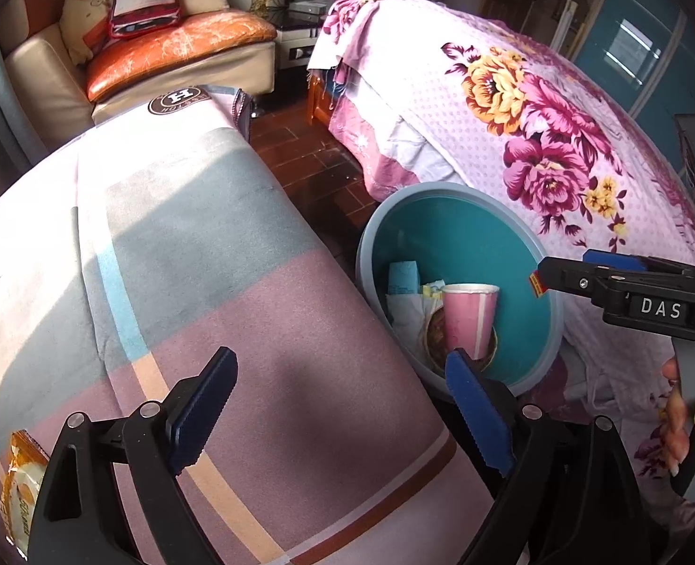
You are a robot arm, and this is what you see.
* **depth separation the pink paper cup @ (x=469, y=318) to the blue carton @ (x=403, y=277):** 6.5 centimeters.
* **the point at (x=197, y=292) distance from viewpoint:** 15.2 centimeters.
* **the cloth-covered desk @ (x=197, y=271) depth estimate:** 15.7 centimeters.
* **viewer distance to the point at (x=453, y=123):** 36.7 centimeters.
* **distance the cloth-covered desk @ (x=197, y=271) to the teal trash bin @ (x=461, y=232):** 31.1 centimeters.
* **distance from camera to the point at (x=573, y=194):** 27.4 centimeters.
* **depth to the floral bed @ (x=536, y=125):** 27.3 centimeters.
* **the point at (x=297, y=173) minus the point at (x=161, y=323) depth:** 72.6 centimeters.
